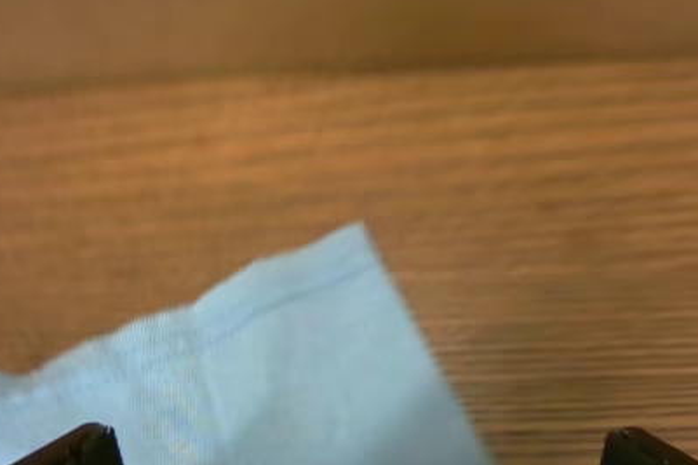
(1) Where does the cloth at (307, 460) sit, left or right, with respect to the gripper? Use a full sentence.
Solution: Compared with the jaws, the cloth is off to the left.
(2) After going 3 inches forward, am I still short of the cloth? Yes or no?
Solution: No.
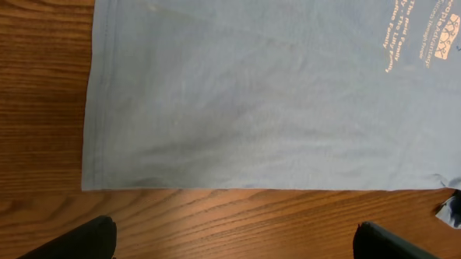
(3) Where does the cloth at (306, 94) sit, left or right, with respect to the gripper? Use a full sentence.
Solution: Compared with the jaws, the cloth at (306, 94) is off to the right.
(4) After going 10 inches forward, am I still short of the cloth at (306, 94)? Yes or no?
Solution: No.
